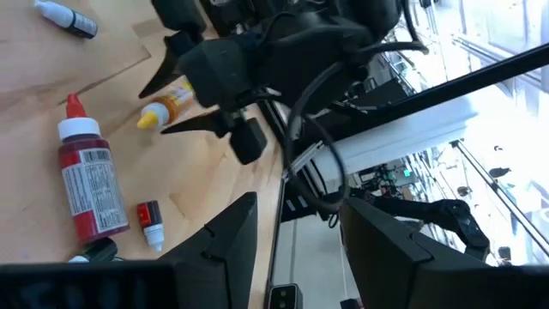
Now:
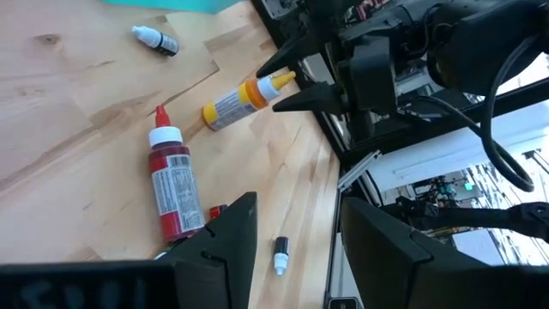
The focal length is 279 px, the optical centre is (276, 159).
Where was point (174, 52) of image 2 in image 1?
[92, 34]
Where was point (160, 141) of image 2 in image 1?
[73, 133]
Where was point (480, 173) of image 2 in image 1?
[416, 161]
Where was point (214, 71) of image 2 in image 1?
[144, 58]
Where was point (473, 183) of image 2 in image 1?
[411, 169]
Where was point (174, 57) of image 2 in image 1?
[93, 40]
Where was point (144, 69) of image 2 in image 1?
[53, 52]
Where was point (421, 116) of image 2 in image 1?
[359, 108]
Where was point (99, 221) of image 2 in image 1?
out of view
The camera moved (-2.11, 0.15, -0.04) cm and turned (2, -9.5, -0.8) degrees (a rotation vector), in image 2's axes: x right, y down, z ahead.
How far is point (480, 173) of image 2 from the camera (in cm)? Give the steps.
Same point in image 1: (416, 161)
Lens distortion: small
Corrected for the turn = (416, 161) rotated by (-2, 9.5, 0.8) degrees = (480, 174)
Parallax in y = 174 - 173 = 1 px, too small to triangulate
Estimated depth ≈ 331.7 cm
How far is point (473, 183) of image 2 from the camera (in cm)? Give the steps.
Same point in image 1: (411, 169)
Lens distortion: small
Corrected for the turn = (411, 169) rotated by (-2, 9.5, 0.8) degrees = (474, 183)
Parallax in x = 474 - 473 = 1 px, too small to triangulate
Estimated depth ≈ 335.8 cm
